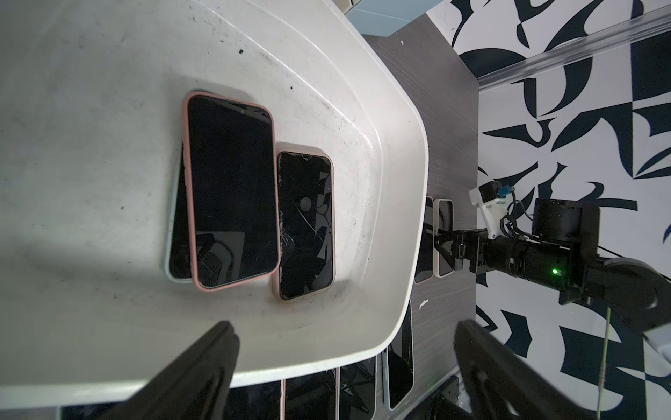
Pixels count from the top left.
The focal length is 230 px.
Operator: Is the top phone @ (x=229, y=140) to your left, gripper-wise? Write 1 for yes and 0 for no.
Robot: 1
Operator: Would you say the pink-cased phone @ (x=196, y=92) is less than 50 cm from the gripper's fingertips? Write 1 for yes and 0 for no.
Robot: 1
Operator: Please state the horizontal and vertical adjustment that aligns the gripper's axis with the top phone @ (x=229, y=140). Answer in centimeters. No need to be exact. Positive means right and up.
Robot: (-9, 4)
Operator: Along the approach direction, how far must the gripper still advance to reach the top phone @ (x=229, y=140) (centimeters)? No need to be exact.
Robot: 14
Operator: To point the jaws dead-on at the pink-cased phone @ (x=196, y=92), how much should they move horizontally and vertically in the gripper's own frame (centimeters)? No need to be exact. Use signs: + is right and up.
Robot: (-11, 8)
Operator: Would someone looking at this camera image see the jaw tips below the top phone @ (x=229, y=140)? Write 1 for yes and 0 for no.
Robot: 1
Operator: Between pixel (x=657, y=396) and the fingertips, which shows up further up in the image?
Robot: the fingertips
